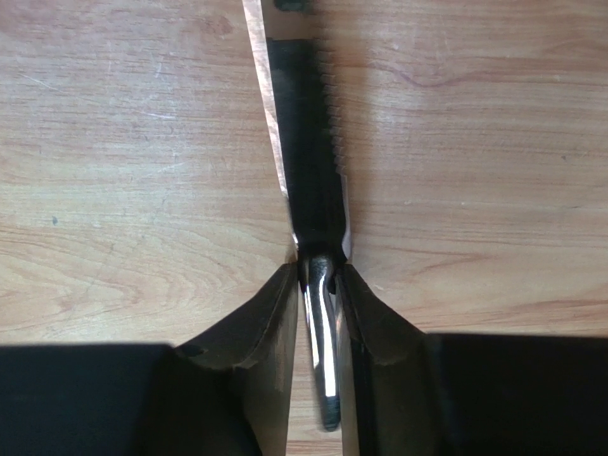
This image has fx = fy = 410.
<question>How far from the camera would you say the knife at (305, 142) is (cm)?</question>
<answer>Approximately 12.3 centimeters.</answer>
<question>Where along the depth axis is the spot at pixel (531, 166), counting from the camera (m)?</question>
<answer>I'd estimate 0.129 meters.</answer>
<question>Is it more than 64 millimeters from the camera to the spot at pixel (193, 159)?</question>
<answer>yep</answer>
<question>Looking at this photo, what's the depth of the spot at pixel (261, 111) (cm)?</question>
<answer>The spot at pixel (261, 111) sits about 12.0 centimeters away.</answer>
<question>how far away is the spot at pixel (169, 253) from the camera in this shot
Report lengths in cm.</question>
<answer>The depth is 14.7 centimeters.</answer>
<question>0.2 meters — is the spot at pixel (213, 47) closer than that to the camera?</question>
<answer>yep</answer>
